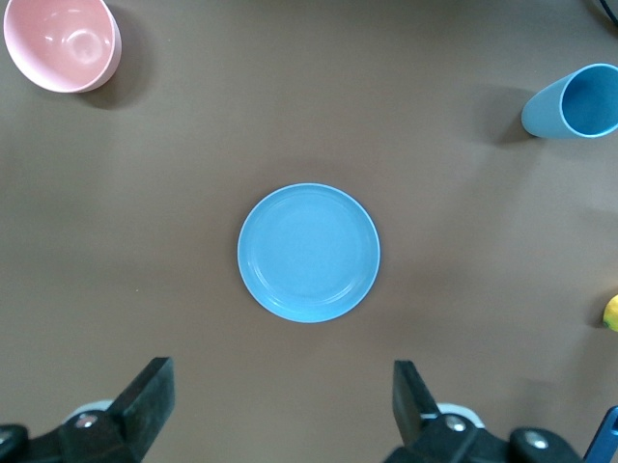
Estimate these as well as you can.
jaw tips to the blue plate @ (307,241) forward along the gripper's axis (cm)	38
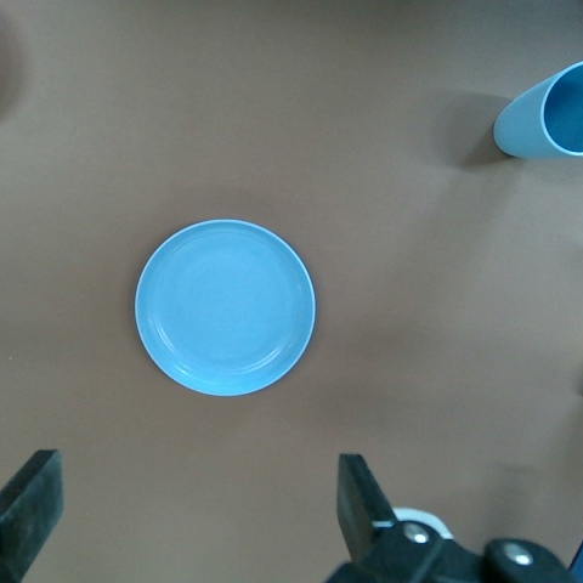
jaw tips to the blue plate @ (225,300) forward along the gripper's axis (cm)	38
